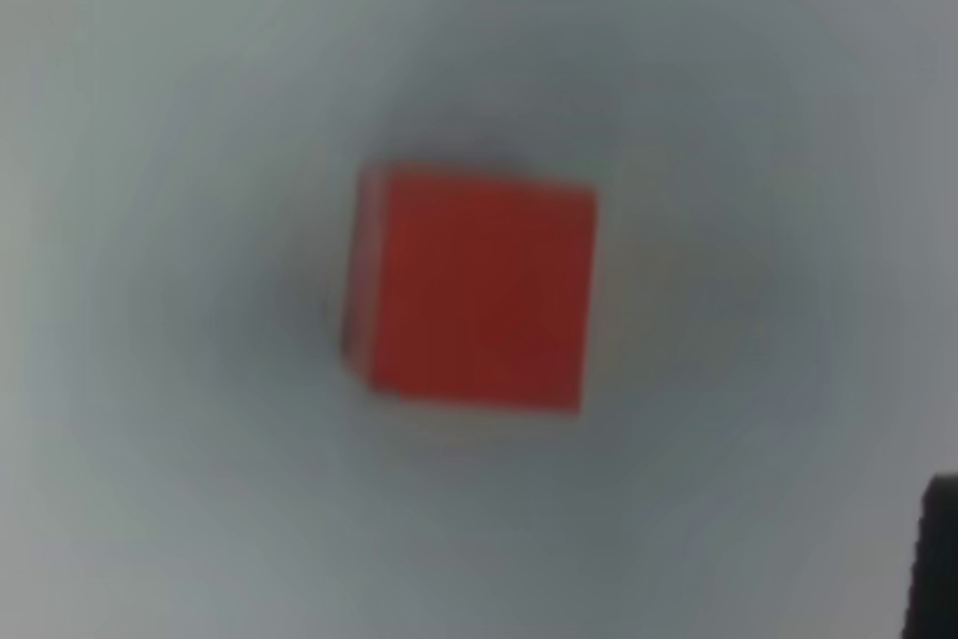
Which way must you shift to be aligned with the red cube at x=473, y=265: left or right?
right

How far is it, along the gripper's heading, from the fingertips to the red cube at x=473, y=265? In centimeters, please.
12.8 centimeters

